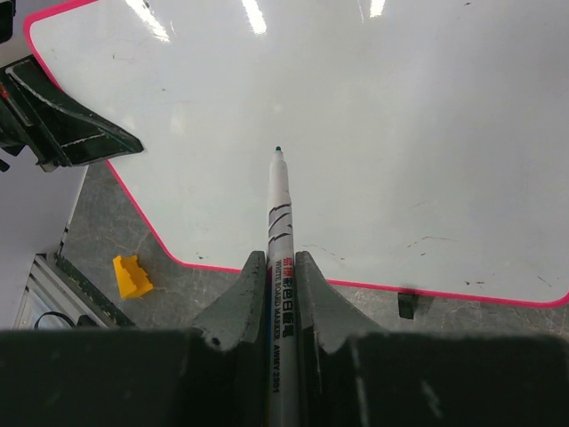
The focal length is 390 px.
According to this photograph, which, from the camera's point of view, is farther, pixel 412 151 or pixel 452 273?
pixel 452 273

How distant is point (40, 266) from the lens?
0.771 metres

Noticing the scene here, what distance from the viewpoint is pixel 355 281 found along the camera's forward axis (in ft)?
1.238

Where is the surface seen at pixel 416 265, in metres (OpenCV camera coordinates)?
(0.113, 0.044, 0.326)

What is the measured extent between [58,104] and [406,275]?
1.135ft

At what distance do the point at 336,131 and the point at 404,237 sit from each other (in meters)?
0.106

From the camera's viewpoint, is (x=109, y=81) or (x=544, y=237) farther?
(x=109, y=81)

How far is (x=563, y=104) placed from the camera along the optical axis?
0.652ft

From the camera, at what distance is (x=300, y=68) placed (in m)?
0.250

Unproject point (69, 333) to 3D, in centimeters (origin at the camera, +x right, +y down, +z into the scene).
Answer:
(-1.9, 1.1, 3.4)

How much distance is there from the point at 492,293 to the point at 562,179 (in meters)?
0.119

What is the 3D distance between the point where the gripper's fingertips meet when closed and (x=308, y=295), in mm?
52

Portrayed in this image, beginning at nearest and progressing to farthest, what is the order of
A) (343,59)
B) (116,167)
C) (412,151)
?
(343,59), (412,151), (116,167)

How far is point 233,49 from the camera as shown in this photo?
0.856ft

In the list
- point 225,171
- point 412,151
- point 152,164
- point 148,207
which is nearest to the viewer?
point 412,151

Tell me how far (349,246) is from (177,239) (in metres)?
0.220

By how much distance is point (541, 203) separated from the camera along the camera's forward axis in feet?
0.785

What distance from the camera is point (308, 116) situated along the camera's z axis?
27.3 centimetres

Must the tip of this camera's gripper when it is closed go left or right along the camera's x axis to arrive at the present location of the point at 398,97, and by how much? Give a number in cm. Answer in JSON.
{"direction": "right", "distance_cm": 7.1}

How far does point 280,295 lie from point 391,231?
21.9cm

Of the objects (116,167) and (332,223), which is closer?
(332,223)

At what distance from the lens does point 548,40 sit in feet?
0.604

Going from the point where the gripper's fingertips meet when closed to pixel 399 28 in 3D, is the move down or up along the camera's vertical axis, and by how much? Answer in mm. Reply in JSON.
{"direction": "up", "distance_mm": 119}

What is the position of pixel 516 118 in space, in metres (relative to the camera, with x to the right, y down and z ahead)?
(0.130, -0.053, 0.213)

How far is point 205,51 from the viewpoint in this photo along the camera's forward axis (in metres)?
0.271

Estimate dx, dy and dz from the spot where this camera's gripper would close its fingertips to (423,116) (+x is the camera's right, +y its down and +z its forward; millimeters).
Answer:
(86, -77, 87)

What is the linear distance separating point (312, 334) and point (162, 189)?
36.0cm
